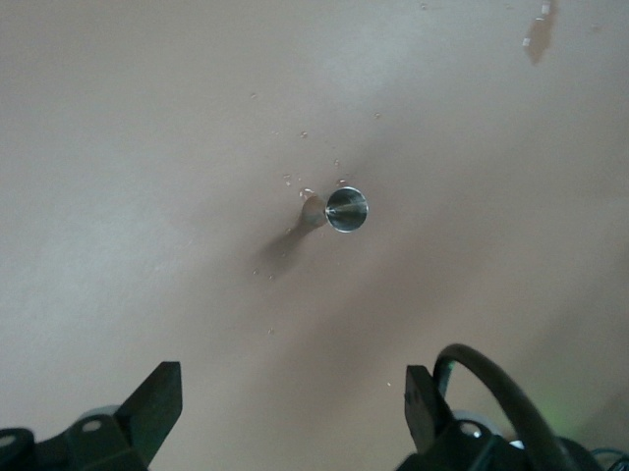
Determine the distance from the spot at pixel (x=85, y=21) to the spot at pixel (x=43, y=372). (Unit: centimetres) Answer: about 40.5 cm
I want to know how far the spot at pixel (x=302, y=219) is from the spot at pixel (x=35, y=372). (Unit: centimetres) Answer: about 36.2 cm
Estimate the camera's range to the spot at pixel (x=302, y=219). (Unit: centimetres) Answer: about 51.1 cm
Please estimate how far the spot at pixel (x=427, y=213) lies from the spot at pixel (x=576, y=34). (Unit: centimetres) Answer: about 40.4 cm
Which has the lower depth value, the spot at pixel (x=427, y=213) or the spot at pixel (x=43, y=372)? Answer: the spot at pixel (x=43, y=372)
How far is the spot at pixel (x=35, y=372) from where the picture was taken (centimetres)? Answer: about 43.5 cm
